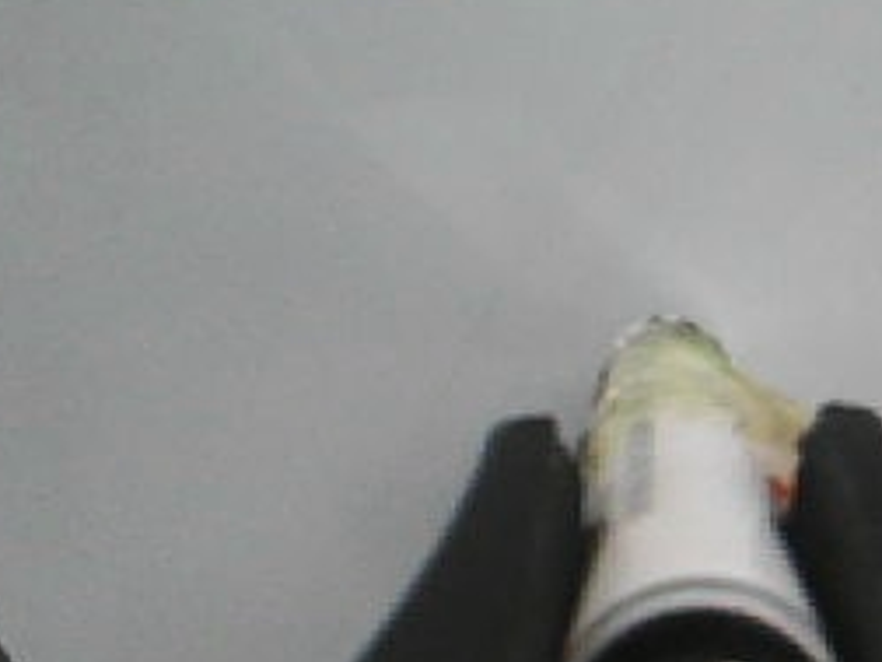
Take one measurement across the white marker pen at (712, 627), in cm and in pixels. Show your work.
True size: about 1.2 cm
Edges: (580, 615), (824, 638)
Size in pixels = sqrt((824 - 580)^2 + (638 - 615)^2) = 245 px
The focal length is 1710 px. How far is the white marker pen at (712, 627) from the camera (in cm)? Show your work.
Depth = focal length * true size / size in pixels = 1710 * 1.2 / 245 = 8.4 cm
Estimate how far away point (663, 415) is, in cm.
12.8
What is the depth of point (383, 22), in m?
0.242
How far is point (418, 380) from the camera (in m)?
0.243
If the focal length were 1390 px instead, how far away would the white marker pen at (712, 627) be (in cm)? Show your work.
Depth = focal length * true size / size in pixels = 1390 * 1.2 / 245 = 6.8 cm
